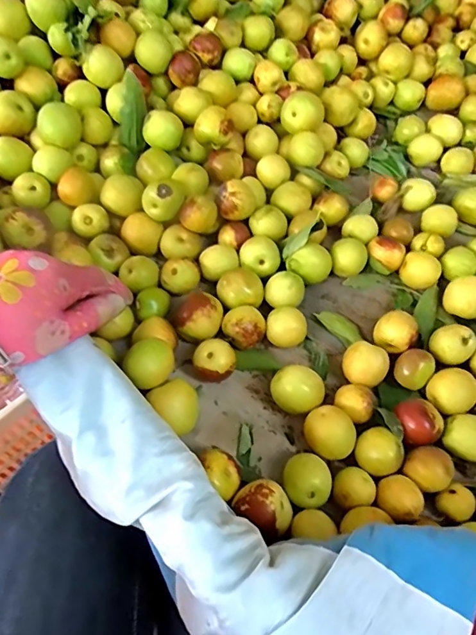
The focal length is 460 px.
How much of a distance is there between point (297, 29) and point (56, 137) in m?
0.297

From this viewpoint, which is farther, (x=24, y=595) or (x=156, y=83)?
(x=156, y=83)

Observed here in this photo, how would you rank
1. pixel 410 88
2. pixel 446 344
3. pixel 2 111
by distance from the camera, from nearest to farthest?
pixel 446 344
pixel 2 111
pixel 410 88

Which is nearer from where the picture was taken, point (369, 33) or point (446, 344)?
point (446, 344)

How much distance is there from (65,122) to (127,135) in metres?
0.058

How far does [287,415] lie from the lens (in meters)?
0.374

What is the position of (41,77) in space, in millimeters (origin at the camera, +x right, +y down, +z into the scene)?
(-195, -238, 459)

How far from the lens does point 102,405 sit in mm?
284

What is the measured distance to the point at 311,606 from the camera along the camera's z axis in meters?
0.223

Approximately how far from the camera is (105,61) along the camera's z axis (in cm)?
45.2

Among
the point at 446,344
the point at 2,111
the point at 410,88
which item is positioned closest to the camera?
the point at 446,344

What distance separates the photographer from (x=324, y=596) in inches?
8.97

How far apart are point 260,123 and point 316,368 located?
0.892 feet

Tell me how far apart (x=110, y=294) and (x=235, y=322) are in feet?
0.339

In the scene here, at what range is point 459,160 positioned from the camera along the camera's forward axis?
48.9 centimetres

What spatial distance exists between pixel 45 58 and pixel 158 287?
265 mm

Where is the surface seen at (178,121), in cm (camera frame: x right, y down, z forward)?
(-5.7, -18.8, 44.6)

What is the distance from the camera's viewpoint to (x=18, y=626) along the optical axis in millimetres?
332

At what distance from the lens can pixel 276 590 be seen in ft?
0.734

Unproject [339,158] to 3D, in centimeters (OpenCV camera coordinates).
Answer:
(10.3, -16.3, 47.4)

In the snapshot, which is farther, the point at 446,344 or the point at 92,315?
the point at 446,344

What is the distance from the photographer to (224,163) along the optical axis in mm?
452
